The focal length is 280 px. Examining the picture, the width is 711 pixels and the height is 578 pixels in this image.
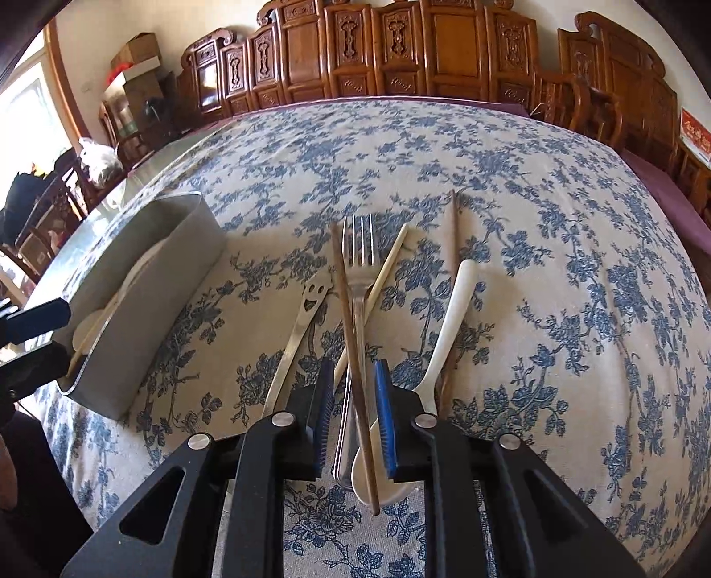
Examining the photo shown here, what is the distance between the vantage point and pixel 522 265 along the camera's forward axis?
0.577ft

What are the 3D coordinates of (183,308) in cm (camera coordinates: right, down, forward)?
(-14.3, 1.5, 19.7)

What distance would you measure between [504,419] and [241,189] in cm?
34.9

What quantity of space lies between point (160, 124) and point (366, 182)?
1.846m

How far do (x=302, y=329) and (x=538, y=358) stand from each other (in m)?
0.146

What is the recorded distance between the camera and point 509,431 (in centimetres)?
11.1

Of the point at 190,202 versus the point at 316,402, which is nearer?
the point at 316,402

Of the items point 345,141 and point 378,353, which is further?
point 345,141

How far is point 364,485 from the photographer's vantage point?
9.8cm

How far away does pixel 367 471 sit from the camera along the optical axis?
9.9 cm

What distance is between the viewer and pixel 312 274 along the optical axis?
7.77 inches

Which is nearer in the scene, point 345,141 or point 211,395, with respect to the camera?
point 211,395

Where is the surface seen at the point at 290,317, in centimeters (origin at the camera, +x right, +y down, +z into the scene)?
(-4.2, 1.8, 17.6)

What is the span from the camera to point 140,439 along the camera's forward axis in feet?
0.416

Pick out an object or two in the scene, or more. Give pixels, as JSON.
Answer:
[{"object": "brown chopstick", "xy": [350, 338]}]

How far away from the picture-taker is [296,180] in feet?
0.969

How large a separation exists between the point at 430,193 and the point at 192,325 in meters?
0.237

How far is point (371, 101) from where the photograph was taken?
50.1 centimetres
